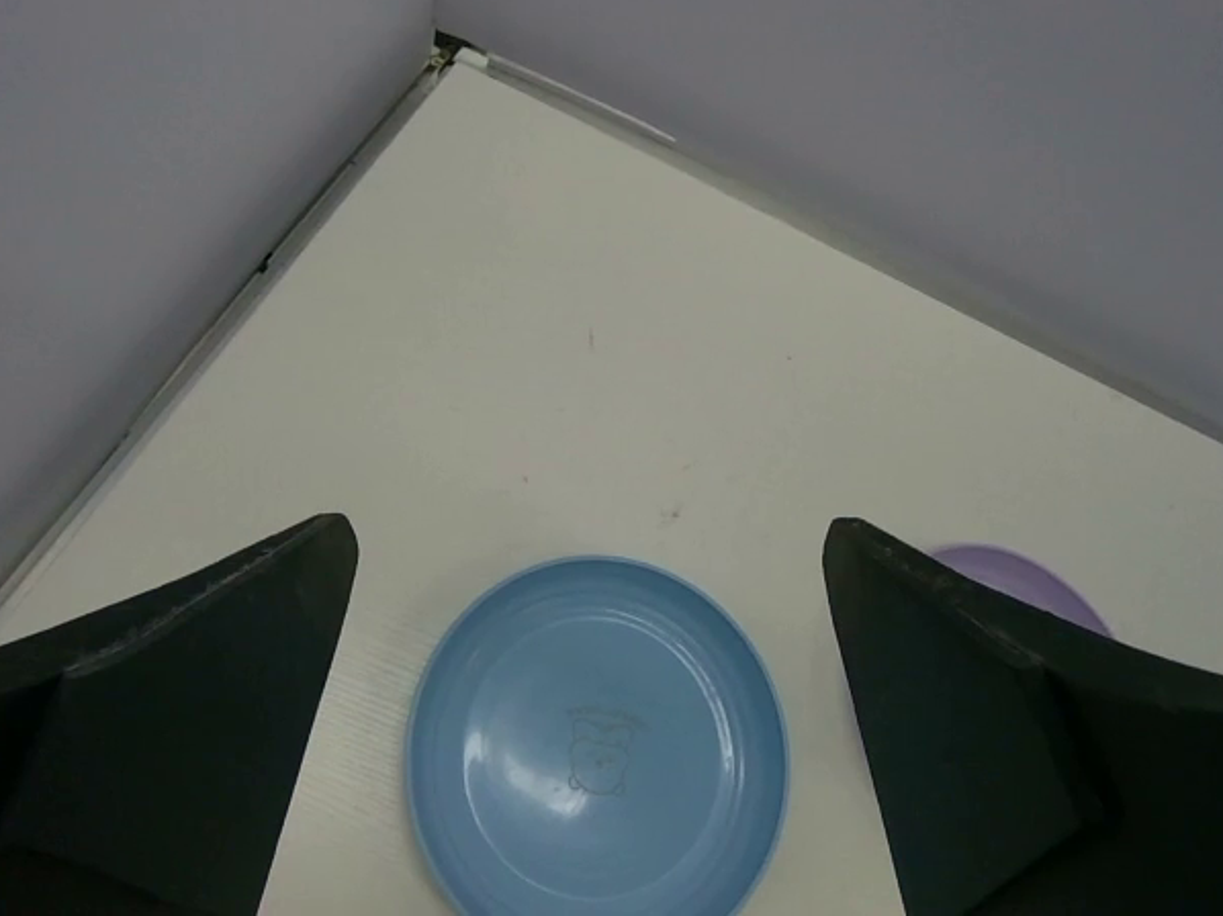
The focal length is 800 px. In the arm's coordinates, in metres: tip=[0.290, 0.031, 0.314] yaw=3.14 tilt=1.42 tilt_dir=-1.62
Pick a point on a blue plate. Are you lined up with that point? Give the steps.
Blue plate: pixel (598, 741)
Spot straight below the gripper: (444, 757)
Gap right in the picture ~ 0.079 m
Gap up in the picture ~ 0.012 m
Picture right, in the arm's axes = (cos(yaw), sin(yaw)) = (cos(3.14), sin(3.14)) = (-1.000, 0.002)
Picture up, in the arm's axes = (-sin(yaw), cos(yaw)) = (-0.002, -1.000)
Move = gap right * picture right + gap up * picture up = 0.079 * (-1.000, 0.002) + 0.012 * (-0.002, -1.000) = (-0.079, -0.012) m
Goal = tip + move = (0.290, 0.031) + (-0.079, -0.012) = (0.211, 0.019) m
Distance to move = sqrt((-0.079)**2 + (-0.012)**2) = 0.080 m
Lined up (within 0.02 m)? 0.080 >= 0.02, so no
